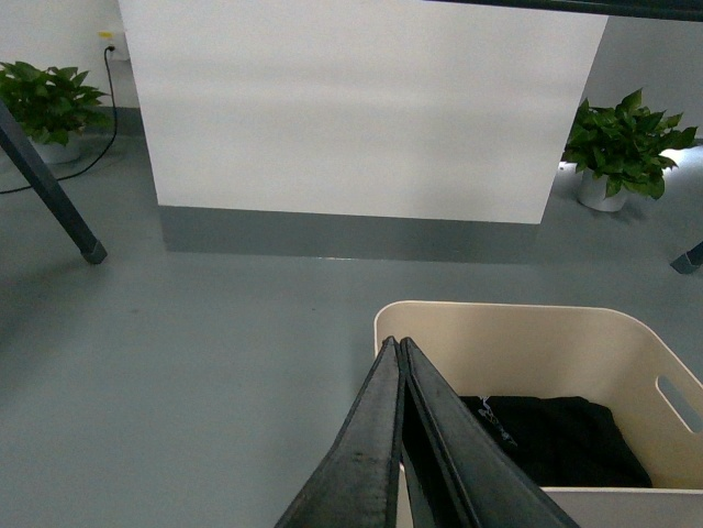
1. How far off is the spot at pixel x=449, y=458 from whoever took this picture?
Somewhere near 2.6 inches.
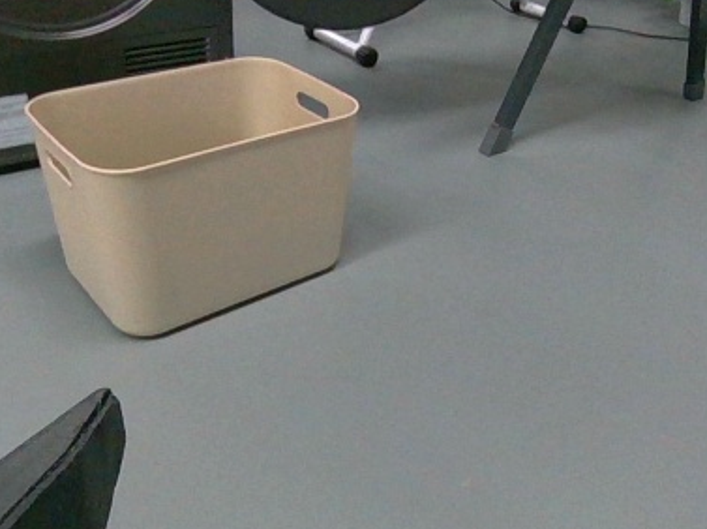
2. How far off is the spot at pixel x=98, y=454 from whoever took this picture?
Somewhere near 3.6 inches.
